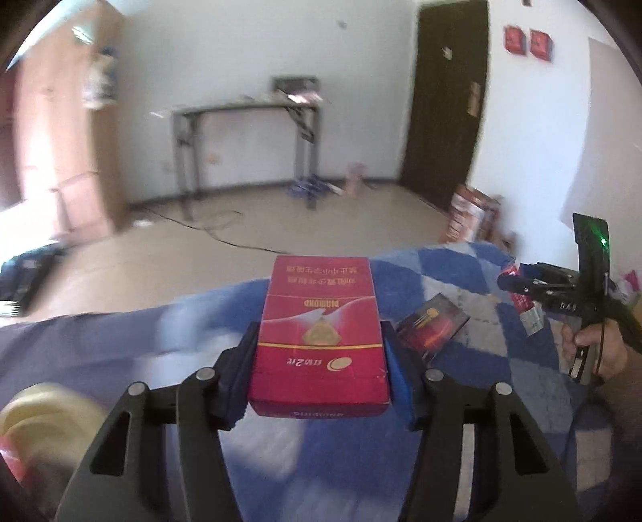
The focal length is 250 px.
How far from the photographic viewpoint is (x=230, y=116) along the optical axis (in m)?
1.531

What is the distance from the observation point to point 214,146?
162.5 centimetres

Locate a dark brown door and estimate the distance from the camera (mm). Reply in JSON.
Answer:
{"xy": [444, 100], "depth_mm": 1502}

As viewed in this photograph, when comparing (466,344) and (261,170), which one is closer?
(466,344)

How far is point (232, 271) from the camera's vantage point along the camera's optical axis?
113.4cm

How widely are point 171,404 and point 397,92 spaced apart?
252.9 cm

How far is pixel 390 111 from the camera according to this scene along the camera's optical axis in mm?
1916

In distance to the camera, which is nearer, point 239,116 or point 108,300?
point 108,300

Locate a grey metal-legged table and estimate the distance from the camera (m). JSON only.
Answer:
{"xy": [245, 105], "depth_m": 1.173}

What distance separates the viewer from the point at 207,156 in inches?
64.98

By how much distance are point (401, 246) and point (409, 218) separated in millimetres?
452

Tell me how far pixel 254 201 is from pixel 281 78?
0.989m

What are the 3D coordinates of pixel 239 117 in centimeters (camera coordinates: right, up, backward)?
(-57.6, 109.8, -156.5)

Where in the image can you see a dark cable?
[234,245]

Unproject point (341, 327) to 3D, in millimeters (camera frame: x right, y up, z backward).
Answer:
(11, -27, -100)

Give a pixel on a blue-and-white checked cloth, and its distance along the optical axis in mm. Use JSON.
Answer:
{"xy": [420, 277], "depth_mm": 355}

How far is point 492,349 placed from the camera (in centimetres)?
25.2

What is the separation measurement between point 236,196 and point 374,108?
144.9cm

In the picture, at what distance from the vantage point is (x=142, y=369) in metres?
0.204

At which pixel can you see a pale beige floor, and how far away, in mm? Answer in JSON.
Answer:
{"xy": [256, 224], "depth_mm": 1502}

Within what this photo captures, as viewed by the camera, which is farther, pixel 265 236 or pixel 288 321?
pixel 265 236

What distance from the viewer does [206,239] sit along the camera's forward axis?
132.2 centimetres
